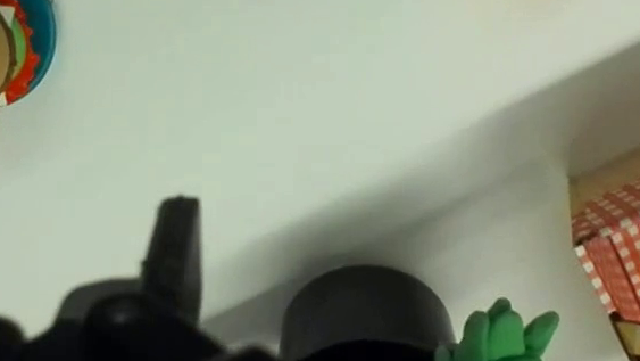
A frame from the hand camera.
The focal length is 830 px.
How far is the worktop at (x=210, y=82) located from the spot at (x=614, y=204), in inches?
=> 9.2 inches.
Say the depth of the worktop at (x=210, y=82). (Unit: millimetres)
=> 490 millimetres.
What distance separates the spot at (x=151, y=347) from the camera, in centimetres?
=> 10.8 centimetres.
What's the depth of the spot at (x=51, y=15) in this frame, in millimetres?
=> 459 millimetres.
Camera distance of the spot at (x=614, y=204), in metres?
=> 0.455 metres.
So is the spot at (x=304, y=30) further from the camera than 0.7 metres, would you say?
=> No.
